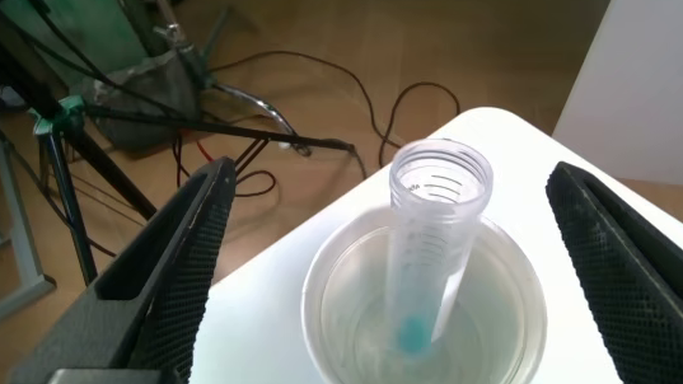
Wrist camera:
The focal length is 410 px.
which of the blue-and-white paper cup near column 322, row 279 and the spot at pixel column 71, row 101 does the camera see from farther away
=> the spot at pixel column 71, row 101
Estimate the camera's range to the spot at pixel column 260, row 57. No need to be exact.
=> 162 cm
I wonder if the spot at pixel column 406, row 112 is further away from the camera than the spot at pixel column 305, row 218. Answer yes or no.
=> yes
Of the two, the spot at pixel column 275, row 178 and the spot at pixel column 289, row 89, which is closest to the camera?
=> the spot at pixel column 275, row 178
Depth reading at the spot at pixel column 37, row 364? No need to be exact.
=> 6 cm
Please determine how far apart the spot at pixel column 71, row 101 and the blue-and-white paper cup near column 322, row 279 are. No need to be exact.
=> 76 cm
